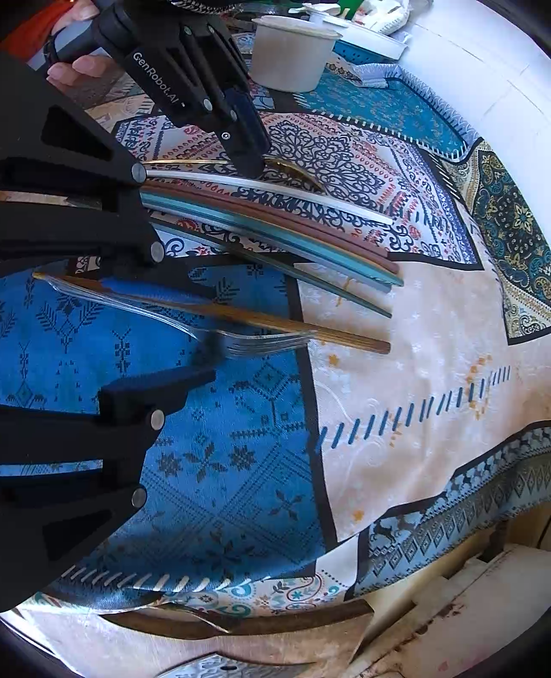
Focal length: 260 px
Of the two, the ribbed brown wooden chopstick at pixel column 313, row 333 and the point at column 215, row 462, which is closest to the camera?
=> The point at column 215, row 462
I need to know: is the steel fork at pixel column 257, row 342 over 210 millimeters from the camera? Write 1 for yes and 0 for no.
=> 0
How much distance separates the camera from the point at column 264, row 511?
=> Roughly 114 millimeters
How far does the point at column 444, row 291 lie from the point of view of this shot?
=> Roughly 164 millimeters
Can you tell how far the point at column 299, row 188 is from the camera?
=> Roughly 164 millimeters
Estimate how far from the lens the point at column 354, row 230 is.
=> Roughly 162 millimeters
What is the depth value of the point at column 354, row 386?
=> Roughly 138 millimeters
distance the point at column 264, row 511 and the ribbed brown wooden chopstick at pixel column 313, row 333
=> Roughly 100 millimeters
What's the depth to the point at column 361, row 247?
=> Roughly 154 millimeters
